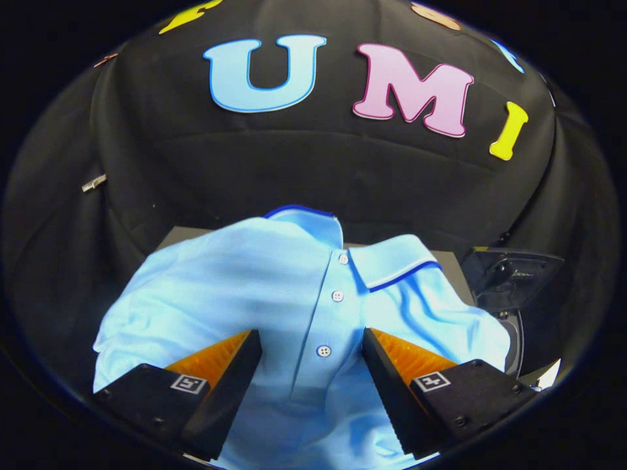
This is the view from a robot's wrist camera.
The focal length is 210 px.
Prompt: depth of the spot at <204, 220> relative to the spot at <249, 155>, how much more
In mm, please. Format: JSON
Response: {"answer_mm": 180}

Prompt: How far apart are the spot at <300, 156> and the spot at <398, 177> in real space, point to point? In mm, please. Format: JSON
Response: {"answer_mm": 325}

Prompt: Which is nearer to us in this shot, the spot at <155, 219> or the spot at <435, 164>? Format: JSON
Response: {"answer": "spot at <435, 164>"}

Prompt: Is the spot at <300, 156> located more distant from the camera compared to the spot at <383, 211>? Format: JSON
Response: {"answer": false}

